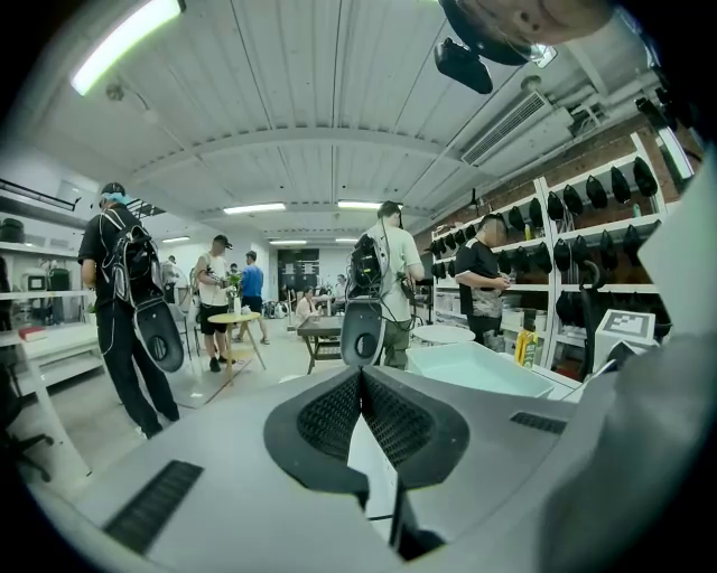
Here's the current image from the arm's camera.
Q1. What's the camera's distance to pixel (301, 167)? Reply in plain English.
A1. The camera sees pixel (301, 167) at a depth of 8.0 feet.

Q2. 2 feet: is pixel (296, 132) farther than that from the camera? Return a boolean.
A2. true

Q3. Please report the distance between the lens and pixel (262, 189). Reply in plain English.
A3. In camera coordinates, pixel (262, 189) has a depth of 9.6 feet.

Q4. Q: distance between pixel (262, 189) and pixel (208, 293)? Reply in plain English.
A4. A straight line from pixel (262, 189) to pixel (208, 293) would be 7.9 feet long.

